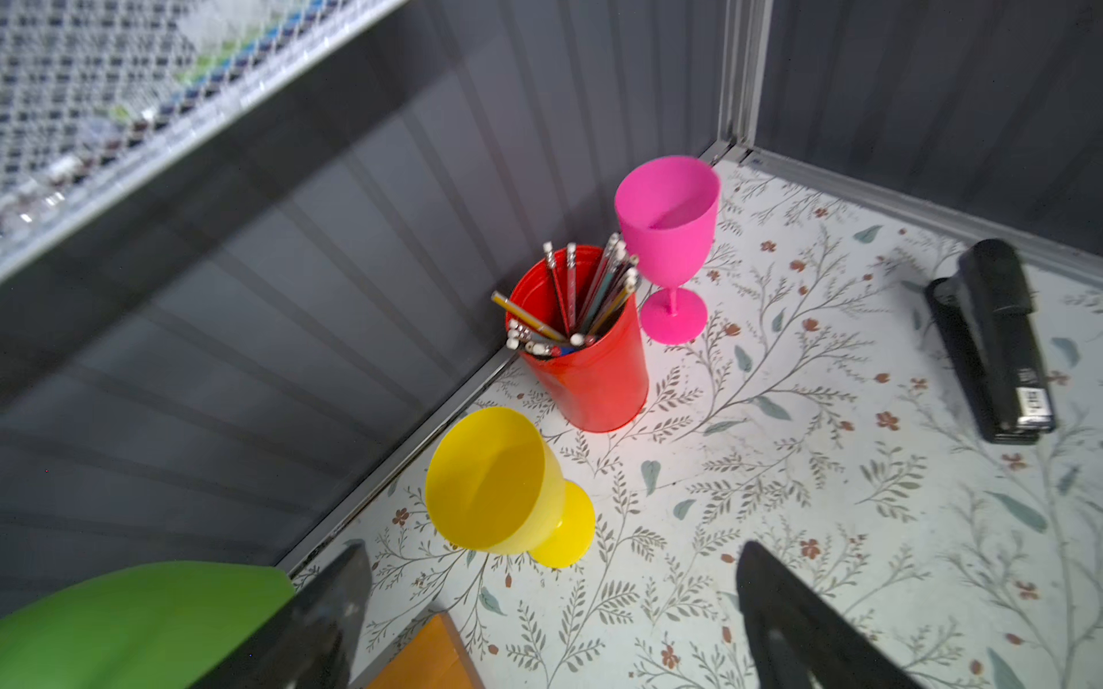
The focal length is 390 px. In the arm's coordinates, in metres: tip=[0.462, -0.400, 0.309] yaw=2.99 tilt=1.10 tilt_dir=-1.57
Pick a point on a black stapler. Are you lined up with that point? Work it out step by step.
Black stapler: at (991, 346)
Going straight down, the gripper lands at: (652, 615)
Offset right in the image: about 0.294 m
Offset up in the image: about 0.158 m
Image right, in the arm's axes = (cos(yaw), sin(yaw)) = (cos(2.99), sin(2.99)) = (-0.989, 0.151)
Image up, in the arm's axes = (-sin(yaw), cos(yaw)) = (-0.151, -0.989)
Move = offset right * image right + offset up * image up = 0.294 * (-0.989, 0.151) + 0.158 * (-0.151, -0.989) = (-0.315, -0.112) m
Goal = tip + move = (0.462, -0.400) + (-0.315, -0.112) = (0.147, -0.512) m
Length of the move = sqrt((-0.315)^2 + (-0.112)^2) = 0.334 m
Lined up (within 0.02 m)? 0.334 >= 0.02, so no
